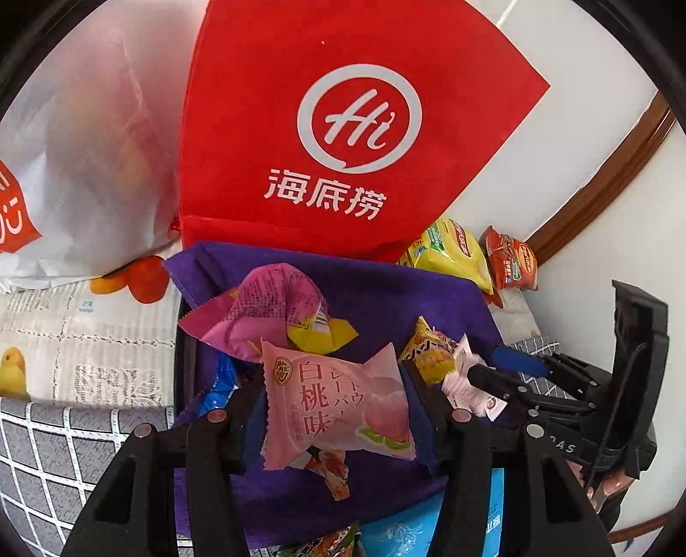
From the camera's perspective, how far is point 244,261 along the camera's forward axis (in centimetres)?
19.8

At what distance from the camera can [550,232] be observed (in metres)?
0.46

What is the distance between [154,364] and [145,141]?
168 mm

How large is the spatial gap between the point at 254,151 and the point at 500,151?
1.144ft

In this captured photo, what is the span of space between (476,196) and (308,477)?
0.44 meters

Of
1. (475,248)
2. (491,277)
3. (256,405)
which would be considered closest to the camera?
(256,405)

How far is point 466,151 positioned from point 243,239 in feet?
0.65

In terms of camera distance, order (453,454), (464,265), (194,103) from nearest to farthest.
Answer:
(453,454) → (194,103) → (464,265)

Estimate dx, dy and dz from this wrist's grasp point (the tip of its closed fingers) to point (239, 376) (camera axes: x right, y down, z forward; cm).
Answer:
(-6.2, 1.5, 2.2)

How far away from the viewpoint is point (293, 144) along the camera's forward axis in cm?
15.1

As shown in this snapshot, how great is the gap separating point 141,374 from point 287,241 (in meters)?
0.16

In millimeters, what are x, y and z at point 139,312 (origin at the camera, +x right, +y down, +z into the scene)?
(-160, 12, 168)

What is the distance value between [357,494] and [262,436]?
11.8cm

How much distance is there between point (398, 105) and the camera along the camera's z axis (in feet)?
0.44

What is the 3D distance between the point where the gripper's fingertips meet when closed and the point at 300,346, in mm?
27

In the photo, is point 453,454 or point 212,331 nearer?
point 453,454

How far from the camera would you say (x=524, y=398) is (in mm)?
133

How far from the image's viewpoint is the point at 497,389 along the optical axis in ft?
0.52

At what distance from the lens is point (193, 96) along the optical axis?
3.95 inches

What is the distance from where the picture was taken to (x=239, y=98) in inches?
4.42

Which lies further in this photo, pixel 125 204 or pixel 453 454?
pixel 125 204

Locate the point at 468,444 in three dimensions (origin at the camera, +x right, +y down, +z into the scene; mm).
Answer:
(35, 40, 57)

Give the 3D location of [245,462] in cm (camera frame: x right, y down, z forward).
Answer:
(-2.7, 4.8, 6.2)

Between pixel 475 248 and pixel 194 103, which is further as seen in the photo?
pixel 475 248

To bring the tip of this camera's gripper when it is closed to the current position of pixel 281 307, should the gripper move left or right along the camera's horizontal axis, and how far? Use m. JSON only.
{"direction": "left", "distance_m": 0.032}

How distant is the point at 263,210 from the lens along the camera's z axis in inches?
7.57

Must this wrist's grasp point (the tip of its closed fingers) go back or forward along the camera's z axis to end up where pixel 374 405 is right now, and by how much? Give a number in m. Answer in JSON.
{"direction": "back", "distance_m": 0.036}
